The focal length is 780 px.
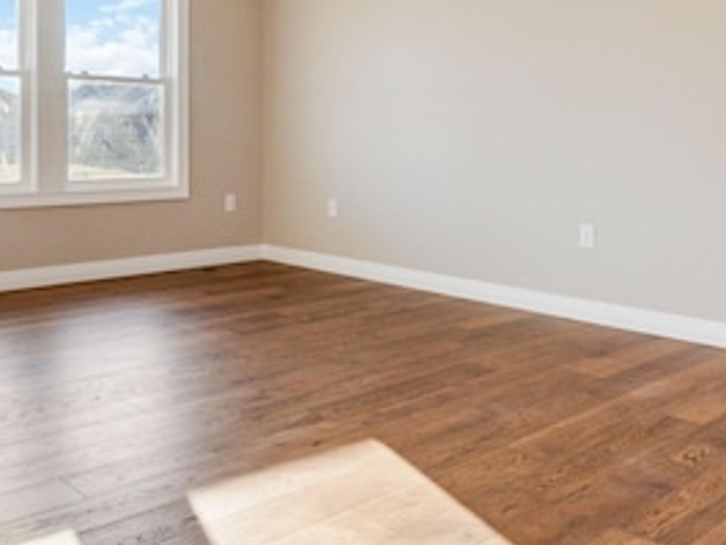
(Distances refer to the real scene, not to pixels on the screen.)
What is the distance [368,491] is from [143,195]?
3673 millimetres

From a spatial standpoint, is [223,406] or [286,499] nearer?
[286,499]

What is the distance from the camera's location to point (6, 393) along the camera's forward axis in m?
2.92

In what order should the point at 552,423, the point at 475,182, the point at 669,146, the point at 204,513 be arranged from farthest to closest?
the point at 475,182, the point at 669,146, the point at 552,423, the point at 204,513

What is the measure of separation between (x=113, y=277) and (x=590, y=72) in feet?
10.8

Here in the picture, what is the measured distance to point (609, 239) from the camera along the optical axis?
14.1 feet

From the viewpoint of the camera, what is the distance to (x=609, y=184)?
4.24 m

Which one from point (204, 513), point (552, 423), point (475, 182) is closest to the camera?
point (204, 513)

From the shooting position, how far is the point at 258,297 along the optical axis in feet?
15.7

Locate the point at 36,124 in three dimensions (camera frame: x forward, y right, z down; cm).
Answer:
(478, -213, -96)

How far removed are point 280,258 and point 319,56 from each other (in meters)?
1.61

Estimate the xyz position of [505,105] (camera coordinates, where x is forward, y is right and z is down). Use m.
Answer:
(4.59, 0.81, -0.99)

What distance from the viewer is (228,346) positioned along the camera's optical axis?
145 inches

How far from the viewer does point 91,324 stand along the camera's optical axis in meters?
3.98

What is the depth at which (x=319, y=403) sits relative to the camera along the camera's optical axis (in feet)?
9.72

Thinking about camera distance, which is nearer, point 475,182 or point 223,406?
point 223,406

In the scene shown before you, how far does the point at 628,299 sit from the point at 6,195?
3.68 metres

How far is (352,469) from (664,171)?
98.1 inches

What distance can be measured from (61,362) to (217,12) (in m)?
3.31

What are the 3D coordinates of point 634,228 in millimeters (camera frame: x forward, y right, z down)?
(4192, 1359, -250)

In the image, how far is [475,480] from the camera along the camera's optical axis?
238 cm

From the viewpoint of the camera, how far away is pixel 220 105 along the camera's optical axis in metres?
5.75
